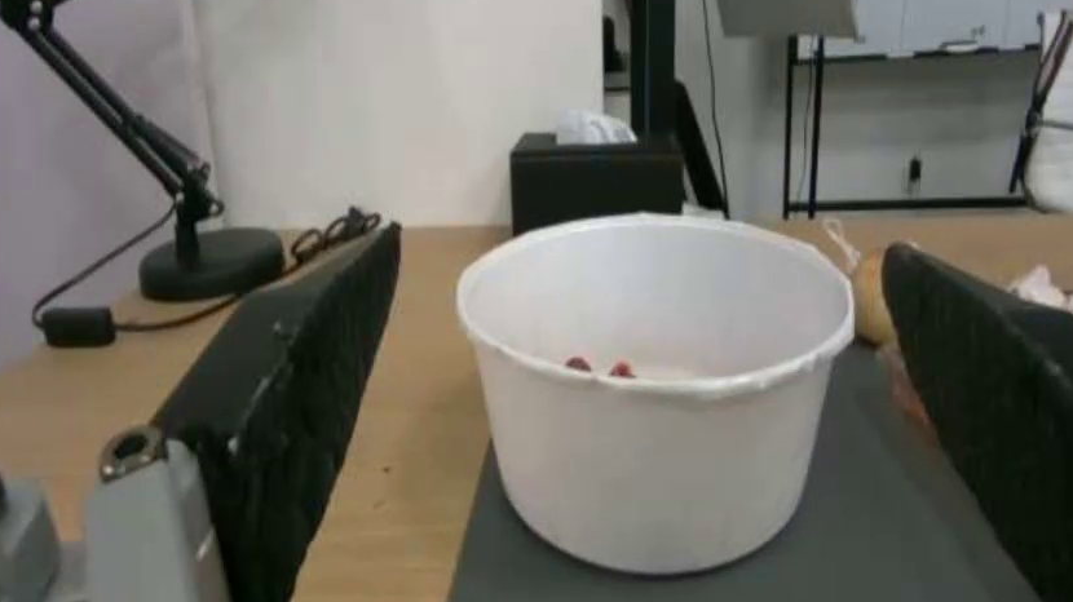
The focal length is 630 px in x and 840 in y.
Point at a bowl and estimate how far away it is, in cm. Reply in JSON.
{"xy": [657, 384], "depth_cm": 26.4}
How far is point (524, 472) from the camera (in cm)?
32.2
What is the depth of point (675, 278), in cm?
46.2
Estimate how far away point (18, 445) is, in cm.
43.0
